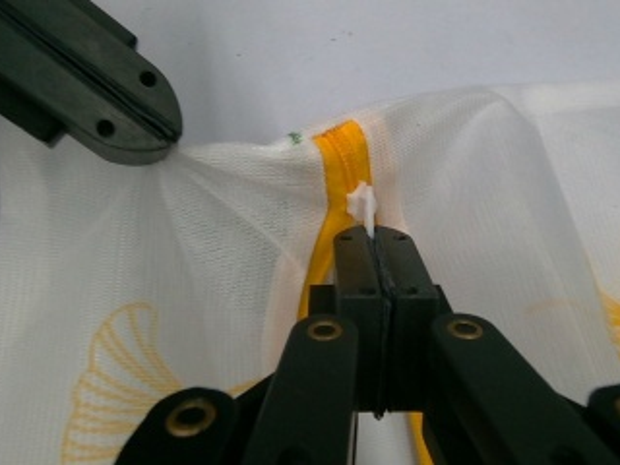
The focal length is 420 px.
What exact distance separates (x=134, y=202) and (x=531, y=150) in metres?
0.138

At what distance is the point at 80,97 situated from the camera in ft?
0.264

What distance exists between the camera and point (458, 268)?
129mm

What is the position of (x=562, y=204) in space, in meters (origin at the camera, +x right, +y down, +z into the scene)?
(0.085, -0.009, 0.136)

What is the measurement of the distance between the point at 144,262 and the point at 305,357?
93 millimetres

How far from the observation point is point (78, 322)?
0.431 ft

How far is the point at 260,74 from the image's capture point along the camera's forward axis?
167mm

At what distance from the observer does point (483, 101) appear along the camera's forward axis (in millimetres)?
150

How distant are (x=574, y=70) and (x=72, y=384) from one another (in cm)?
20.6

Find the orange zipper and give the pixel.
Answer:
(338, 159)

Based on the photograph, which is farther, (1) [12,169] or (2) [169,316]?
(1) [12,169]

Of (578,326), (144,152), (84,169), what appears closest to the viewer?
(144,152)

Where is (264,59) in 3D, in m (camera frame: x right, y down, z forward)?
(-0.018, -0.070, 0.170)

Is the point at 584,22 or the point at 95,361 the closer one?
the point at 95,361

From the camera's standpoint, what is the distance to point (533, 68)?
16.0 centimetres

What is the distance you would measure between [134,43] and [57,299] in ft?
0.278

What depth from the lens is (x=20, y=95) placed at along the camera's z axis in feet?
0.271

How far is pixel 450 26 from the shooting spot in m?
0.172
